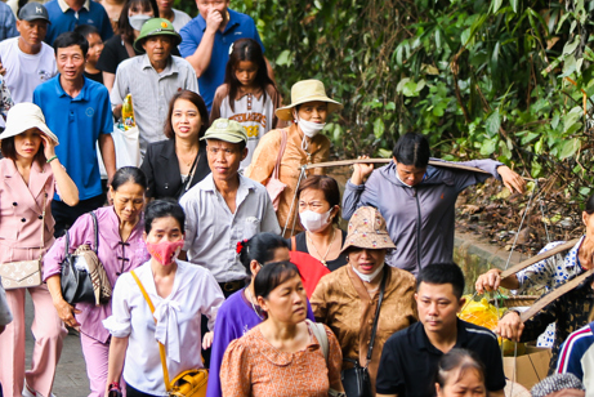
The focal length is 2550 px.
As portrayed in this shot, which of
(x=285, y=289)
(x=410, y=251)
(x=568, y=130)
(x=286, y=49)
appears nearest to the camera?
(x=285, y=289)

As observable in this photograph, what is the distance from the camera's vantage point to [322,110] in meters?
16.1

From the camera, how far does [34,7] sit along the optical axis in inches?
771

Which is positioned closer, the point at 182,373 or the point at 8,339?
the point at 182,373

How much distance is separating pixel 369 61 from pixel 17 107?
8.19 m

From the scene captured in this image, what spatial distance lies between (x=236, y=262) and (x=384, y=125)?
8.35 meters

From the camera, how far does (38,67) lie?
19.2 metres

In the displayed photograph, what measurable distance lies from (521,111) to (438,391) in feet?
33.4

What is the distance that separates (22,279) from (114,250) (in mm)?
1241

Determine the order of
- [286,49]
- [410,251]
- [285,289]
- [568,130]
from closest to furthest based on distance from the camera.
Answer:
[285,289] < [410,251] < [568,130] < [286,49]

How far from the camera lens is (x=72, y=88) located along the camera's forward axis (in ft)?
56.1

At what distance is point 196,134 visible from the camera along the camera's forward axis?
52.4ft

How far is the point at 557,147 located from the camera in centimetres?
1807

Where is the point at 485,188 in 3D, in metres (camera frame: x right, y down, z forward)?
(1.54, -0.08, 20.94)

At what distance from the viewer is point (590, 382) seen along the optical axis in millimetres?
11127

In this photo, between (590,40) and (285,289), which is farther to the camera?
(590,40)

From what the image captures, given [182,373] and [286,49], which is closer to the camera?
[182,373]

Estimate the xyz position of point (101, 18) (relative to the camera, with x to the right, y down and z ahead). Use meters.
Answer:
(-1.70, -1.56, 22.07)

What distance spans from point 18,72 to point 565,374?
903cm

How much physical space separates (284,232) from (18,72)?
3.91m

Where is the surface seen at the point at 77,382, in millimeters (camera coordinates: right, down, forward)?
(-1461, 1225, 16954)

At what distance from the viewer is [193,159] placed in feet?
52.6

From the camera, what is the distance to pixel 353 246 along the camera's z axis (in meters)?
12.1
